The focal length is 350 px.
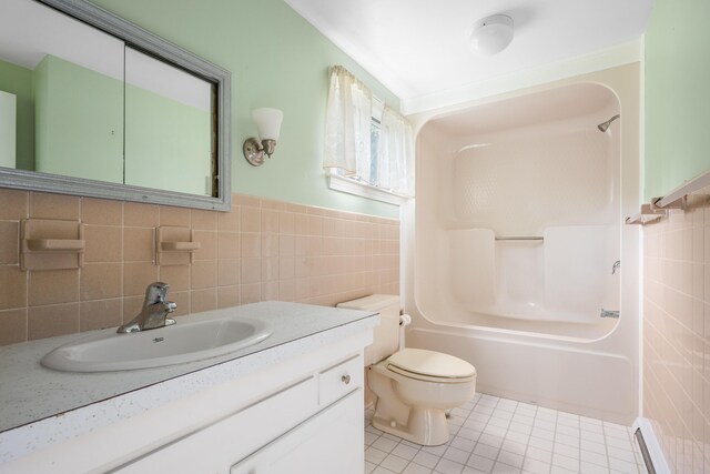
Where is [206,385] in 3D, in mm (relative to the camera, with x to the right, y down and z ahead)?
(-280, 281, 668)

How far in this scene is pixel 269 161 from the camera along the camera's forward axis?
5.12ft

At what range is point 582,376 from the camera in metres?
2.16

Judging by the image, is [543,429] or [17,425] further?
[543,429]

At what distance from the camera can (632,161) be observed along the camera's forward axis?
2.08 meters

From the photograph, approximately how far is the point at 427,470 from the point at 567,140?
2574 mm

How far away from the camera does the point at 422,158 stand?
2.96m

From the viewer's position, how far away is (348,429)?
1094 mm

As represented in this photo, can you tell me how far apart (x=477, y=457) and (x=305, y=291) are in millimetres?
1179

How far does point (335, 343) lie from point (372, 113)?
1731 millimetres

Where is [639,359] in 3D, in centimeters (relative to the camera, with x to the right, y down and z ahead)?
(163, 70, 203)

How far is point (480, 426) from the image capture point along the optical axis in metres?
2.04

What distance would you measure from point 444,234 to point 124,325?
9.00ft

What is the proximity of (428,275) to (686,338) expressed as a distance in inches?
74.0

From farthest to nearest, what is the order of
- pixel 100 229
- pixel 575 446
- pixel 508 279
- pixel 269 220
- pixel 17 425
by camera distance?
1. pixel 508 279
2. pixel 575 446
3. pixel 269 220
4. pixel 100 229
5. pixel 17 425

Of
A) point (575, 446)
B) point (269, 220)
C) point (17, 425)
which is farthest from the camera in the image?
point (575, 446)

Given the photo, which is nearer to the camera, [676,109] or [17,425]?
[17,425]

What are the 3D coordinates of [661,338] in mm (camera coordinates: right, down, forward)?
(1335, 439, 1539)

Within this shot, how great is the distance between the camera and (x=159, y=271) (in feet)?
3.76

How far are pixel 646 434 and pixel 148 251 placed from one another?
237cm

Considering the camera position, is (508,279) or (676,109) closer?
(676,109)

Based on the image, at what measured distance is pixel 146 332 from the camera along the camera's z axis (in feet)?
3.11

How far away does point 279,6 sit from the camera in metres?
1.65
